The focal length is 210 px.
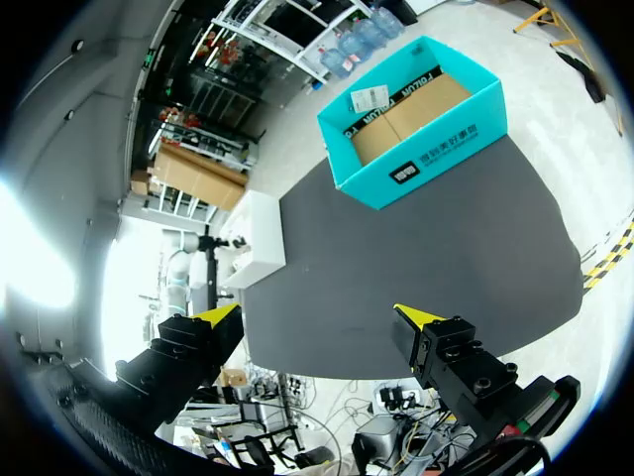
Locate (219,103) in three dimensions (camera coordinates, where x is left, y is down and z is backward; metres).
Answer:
(2.221, -2.917, -3.668)

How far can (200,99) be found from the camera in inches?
139.24

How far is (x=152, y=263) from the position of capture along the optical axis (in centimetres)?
344.9

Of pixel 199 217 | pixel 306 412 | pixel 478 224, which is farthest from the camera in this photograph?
pixel 199 217

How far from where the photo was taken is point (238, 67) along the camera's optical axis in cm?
273.8

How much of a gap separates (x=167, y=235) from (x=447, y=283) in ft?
3.248

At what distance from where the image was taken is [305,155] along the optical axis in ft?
7.531

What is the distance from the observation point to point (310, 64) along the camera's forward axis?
2169 millimetres

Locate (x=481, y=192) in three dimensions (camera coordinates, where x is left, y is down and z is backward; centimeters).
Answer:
(-33.3, -8.3, -32.7)

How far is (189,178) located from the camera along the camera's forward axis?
3106 millimetres

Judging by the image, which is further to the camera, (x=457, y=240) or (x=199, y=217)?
(x=199, y=217)

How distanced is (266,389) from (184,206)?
4820mm

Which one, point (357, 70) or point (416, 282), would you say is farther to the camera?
point (357, 70)

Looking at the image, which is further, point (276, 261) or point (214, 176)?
point (214, 176)

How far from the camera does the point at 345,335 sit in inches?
20.04

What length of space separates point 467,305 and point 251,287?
0.878 metres

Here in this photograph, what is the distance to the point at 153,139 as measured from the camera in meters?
3.170

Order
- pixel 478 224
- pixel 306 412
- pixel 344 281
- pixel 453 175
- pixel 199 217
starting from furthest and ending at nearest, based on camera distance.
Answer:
pixel 199 217
pixel 306 412
pixel 344 281
pixel 453 175
pixel 478 224

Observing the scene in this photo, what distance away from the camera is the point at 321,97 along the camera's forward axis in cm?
235.9

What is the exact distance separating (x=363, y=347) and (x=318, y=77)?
298.7 centimetres

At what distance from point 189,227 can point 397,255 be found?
5.579 meters

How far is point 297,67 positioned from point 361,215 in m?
3.396

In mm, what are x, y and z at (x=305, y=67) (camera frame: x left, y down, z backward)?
(169, -2173, -2122)
